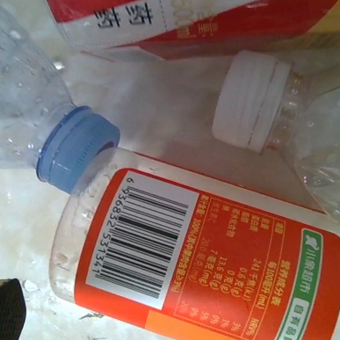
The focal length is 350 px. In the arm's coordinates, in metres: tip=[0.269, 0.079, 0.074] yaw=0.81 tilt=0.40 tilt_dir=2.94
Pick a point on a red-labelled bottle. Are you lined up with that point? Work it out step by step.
Red-labelled bottle: pixel (213, 259)
Where the gripper would land: (195, 291)
Error right in the image ≈ 0.004 m
Error up in the image ≈ 0.008 m
Image right, in the arm's axes = (cos(yaw), sin(yaw)) = (cos(0.81), sin(0.81)) = (0.689, 0.724)
Image up, in the arm's axes = (-sin(yaw), cos(yaw)) = (-0.724, 0.689)
Move = error right × image right + error up × image up = 0.004 × (0.689, 0.724) + 0.008 × (-0.724, 0.689) = (-0.003, 0.008) m
Goal = tip + move = (0.269, 0.079) + (-0.003, 0.008) = (0.266, 0.087) m
Distance to move = √((-0.003)² + 0.008²) = 0.009 m
Lined up (within 0.02 m)? 0.009 < 0.02, so yes
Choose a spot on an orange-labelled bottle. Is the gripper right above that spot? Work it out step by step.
Orange-labelled bottle: pixel (208, 286)
Where the gripper would land: (195, 291)
Error right in the image ≈ 0.003 m
Error up in the image ≈ 0.001 m
Image right, in the arm's axes = (cos(yaw), sin(yaw)) = (cos(0.81), sin(0.81)) = (0.689, 0.724)
Image up, in the arm's axes = (-sin(yaw), cos(yaw)) = (-0.724, 0.689)
Move = error right × image right + error up × image up = 0.003 × (0.689, 0.724) + 0.001 × (-0.724, 0.689) = (0.001, 0.003) m
Goal = tip + move = (0.269, 0.079) + (0.001, 0.003) = (0.270, 0.082) m
Distance to move = √(0.001² + 0.003²) = 0.003 m
Lined up (within 0.02 m)? 0.003 < 0.02, so yes
